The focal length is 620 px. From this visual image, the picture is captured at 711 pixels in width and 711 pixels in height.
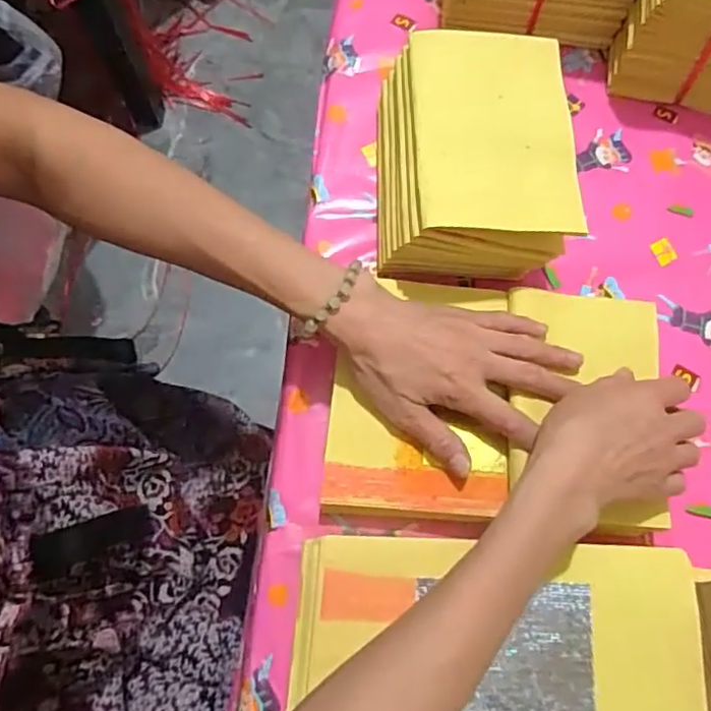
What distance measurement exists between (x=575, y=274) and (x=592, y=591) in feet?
0.79

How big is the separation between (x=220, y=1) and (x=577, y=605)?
1.50m

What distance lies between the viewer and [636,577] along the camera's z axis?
39.2cm

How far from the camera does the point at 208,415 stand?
63.4 cm

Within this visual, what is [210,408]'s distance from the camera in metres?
0.64

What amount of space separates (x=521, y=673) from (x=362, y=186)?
36.9 cm

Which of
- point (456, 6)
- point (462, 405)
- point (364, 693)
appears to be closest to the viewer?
point (364, 693)

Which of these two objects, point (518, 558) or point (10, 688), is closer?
point (518, 558)

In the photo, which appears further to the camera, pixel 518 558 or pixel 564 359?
pixel 564 359

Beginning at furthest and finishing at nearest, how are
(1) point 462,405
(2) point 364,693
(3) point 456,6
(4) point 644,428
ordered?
(3) point 456,6 > (1) point 462,405 > (4) point 644,428 > (2) point 364,693

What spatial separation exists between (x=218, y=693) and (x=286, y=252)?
39.5 cm

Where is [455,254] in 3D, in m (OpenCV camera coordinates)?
(0.074, -0.075, 0.437)

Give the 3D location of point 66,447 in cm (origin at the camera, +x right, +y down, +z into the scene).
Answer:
(-21.1, 6.4, 49.1)

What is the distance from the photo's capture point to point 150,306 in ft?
4.15

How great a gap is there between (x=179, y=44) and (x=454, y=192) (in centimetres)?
126.9

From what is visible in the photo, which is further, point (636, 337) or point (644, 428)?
point (636, 337)

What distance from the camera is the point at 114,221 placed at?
379mm

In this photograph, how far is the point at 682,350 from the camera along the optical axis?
47.7cm

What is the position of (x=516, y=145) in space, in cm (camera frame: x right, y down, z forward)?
(11.3, -14.7, 40.7)

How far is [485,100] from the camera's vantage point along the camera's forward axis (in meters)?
0.41

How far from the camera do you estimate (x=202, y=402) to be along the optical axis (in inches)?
25.13

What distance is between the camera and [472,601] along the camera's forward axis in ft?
1.02

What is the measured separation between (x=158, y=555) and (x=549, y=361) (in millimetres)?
375
